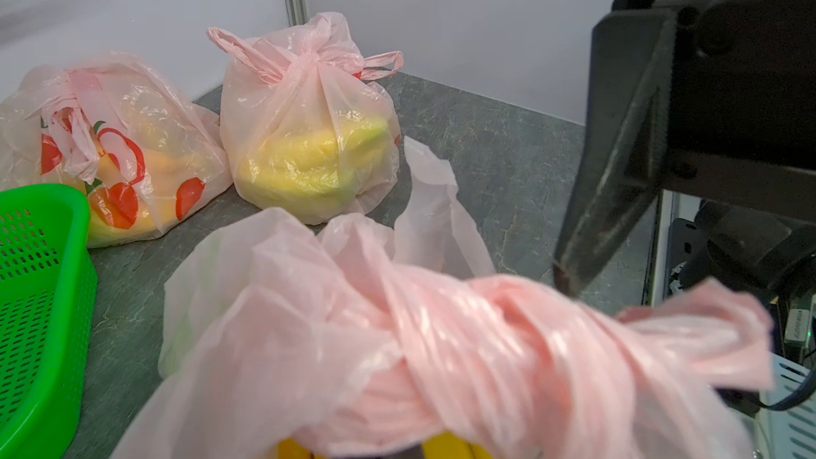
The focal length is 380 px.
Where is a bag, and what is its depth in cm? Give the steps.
Location: (308, 121)
Edges: (221, 131), (393, 108)
Size in pixels = √((393 - 221)² + (131 - 108)²) = 174 px
True size ≈ 20.1 cm
Depth = focal length × true size / size in pixels = 380 × 20.1 / 174 = 43.9 cm
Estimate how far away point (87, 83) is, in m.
0.423
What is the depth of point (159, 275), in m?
0.416
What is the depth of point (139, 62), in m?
0.437
